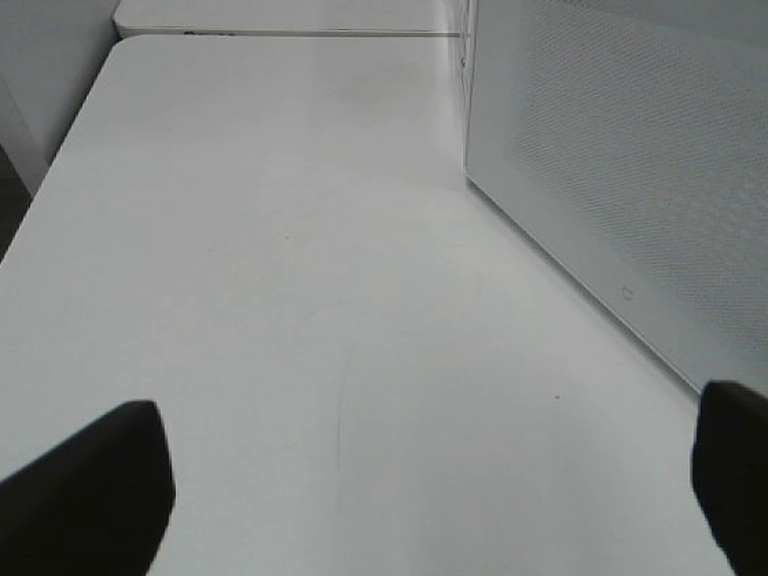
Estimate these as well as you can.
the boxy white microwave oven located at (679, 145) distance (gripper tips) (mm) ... 282
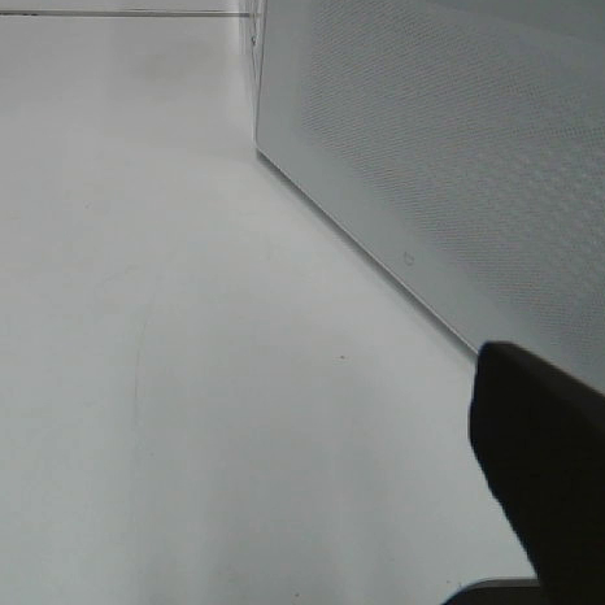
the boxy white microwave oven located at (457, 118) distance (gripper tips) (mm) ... 282
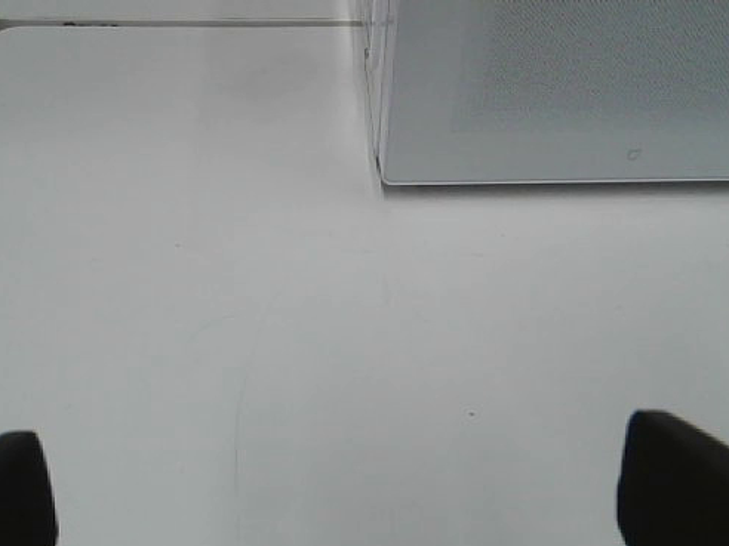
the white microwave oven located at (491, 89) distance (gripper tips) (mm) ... 396
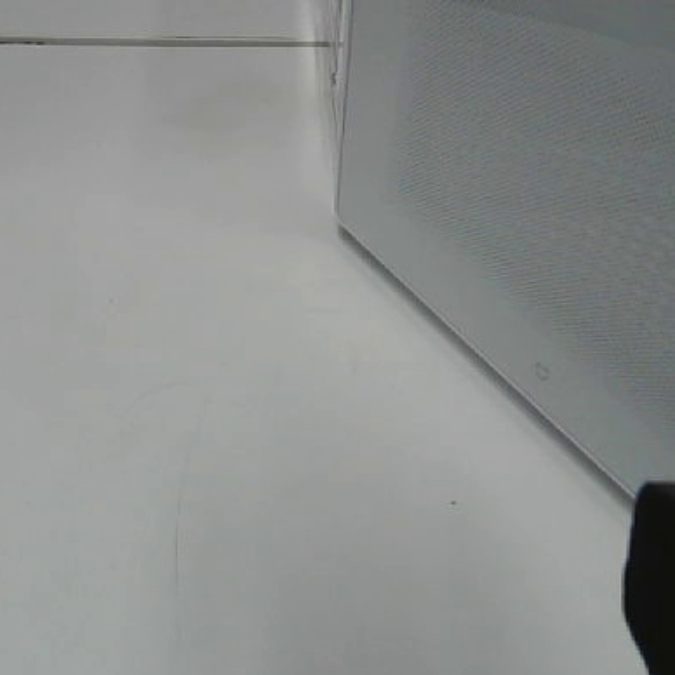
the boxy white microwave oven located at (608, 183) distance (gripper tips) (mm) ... 281
